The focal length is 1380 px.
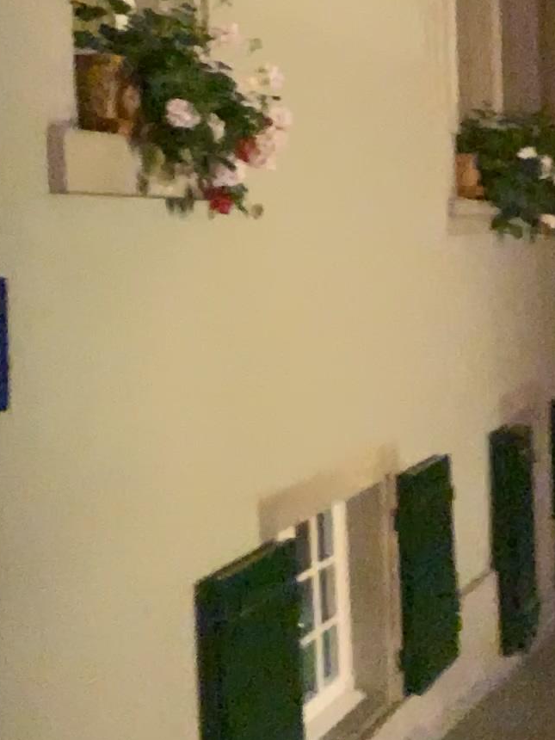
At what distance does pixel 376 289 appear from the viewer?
4.90 meters

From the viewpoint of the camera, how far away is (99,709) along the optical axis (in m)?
3.19

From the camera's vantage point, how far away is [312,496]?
4.49m

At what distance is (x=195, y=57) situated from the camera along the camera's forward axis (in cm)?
321

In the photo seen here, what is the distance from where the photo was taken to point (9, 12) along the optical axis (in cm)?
285

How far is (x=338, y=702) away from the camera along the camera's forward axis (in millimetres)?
4872

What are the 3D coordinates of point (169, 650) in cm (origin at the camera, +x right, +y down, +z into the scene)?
(-27, 70, 351)

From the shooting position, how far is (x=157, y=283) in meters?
3.42

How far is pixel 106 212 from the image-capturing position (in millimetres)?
3168

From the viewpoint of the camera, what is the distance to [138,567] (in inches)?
132
